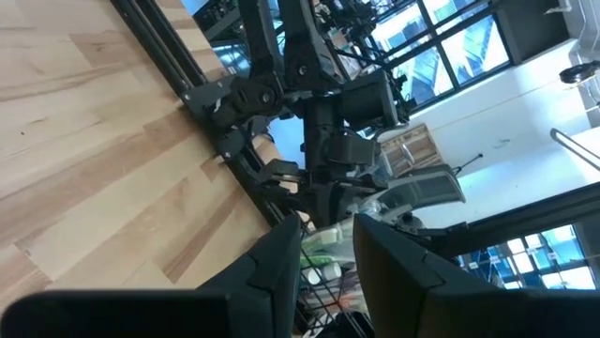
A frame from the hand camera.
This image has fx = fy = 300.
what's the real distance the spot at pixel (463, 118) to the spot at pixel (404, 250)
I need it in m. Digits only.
4.354

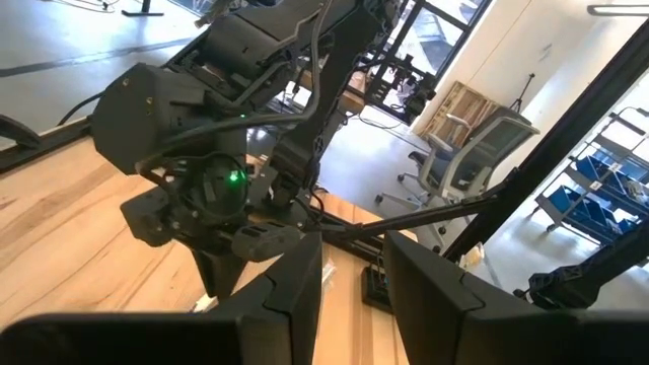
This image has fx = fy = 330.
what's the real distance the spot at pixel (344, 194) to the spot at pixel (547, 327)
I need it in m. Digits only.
2.628

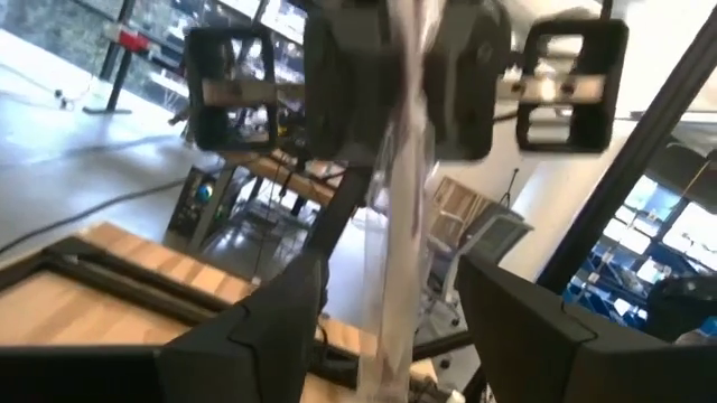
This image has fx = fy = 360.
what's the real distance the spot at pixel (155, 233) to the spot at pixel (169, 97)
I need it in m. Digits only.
2.433

